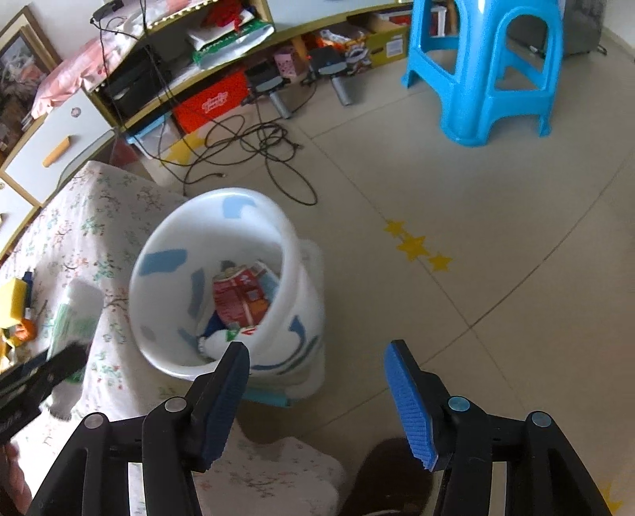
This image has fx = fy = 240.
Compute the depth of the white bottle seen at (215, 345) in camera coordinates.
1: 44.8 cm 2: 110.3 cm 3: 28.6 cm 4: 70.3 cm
3
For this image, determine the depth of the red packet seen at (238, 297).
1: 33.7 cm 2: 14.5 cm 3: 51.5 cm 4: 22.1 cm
1
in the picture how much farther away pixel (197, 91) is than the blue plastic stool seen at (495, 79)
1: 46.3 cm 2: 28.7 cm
2
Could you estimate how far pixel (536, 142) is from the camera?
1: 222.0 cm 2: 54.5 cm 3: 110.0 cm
2
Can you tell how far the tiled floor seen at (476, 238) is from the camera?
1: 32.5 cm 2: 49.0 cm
2
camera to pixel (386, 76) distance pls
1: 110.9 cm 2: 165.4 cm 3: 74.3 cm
3
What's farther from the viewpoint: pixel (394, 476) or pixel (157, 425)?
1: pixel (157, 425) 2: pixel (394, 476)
2
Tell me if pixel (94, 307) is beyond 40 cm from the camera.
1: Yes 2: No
2
